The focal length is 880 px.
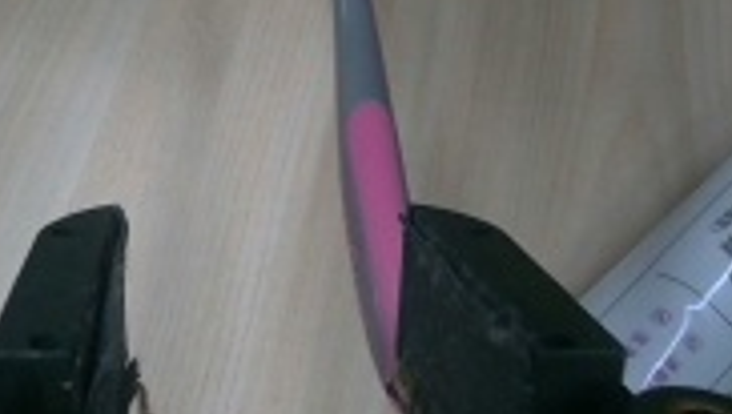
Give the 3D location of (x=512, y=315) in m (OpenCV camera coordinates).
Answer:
(0.012, 0.010, 0.081)

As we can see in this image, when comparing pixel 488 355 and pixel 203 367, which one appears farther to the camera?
pixel 203 367

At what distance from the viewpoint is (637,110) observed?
8.99 inches

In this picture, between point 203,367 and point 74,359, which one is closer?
point 74,359

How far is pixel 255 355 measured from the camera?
0.188 m

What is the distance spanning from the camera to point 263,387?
0.606 ft

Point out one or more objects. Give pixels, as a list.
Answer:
- toothbrush handle [368,134]

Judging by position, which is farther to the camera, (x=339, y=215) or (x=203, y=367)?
(x=339, y=215)

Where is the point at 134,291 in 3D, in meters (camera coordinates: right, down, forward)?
(-0.052, 0.019, 0.191)

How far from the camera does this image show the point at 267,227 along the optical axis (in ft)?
0.666

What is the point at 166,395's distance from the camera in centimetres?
18.1

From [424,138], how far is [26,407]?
16.0 centimetres

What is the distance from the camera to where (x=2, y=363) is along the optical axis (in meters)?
0.067

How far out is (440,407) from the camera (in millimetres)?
95

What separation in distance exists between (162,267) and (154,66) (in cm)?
5.8

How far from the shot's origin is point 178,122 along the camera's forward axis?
21.4 cm

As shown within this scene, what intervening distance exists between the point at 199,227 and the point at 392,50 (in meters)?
0.070
